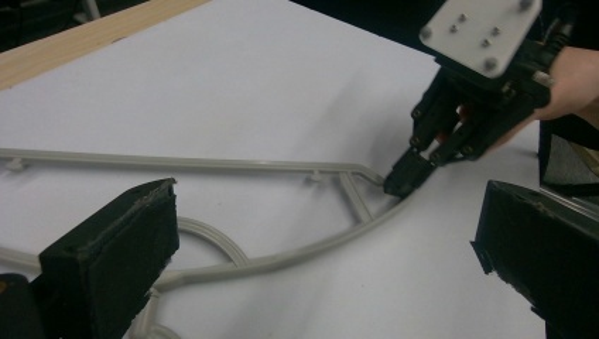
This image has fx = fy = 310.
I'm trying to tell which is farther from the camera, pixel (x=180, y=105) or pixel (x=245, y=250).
pixel (x=180, y=105)

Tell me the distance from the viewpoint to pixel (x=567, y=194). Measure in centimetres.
approx. 126.0 centimeters

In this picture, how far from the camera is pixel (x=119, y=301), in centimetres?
approx. 6.3 centimeters

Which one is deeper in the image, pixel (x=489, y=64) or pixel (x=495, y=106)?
pixel (x=495, y=106)

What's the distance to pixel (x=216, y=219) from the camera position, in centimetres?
approx. 24.0 centimeters

